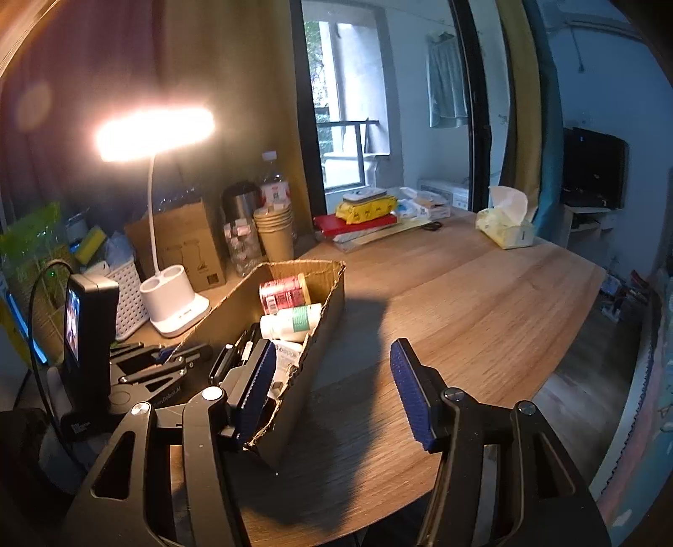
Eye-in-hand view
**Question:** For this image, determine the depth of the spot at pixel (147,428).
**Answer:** 2.1 in

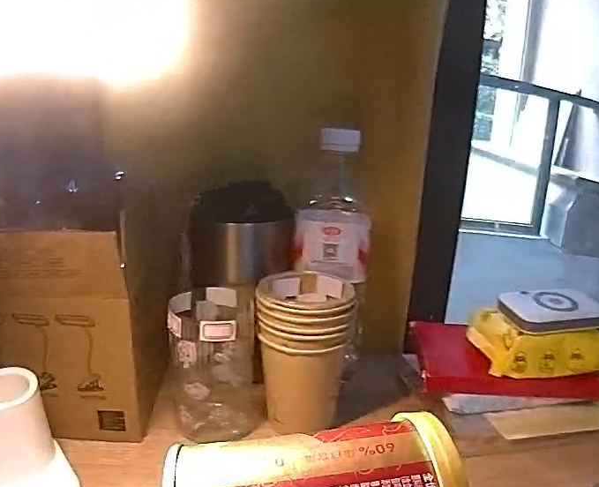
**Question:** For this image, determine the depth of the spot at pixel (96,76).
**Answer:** 16.0 in

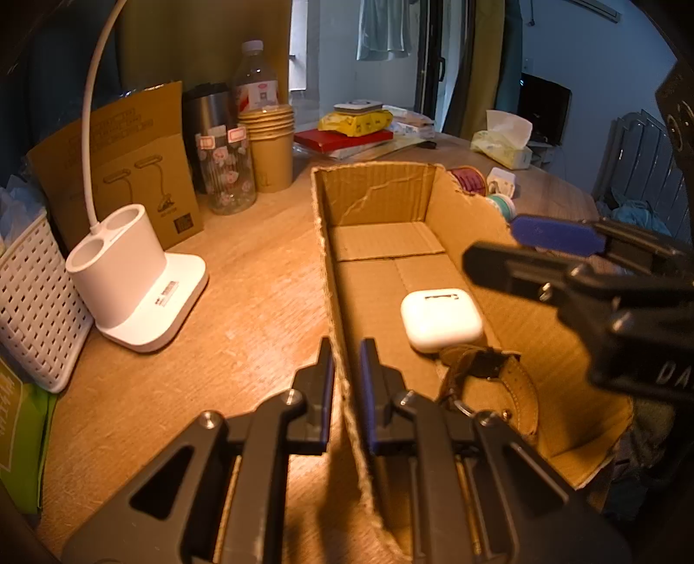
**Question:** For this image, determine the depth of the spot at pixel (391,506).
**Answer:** 3.7 in

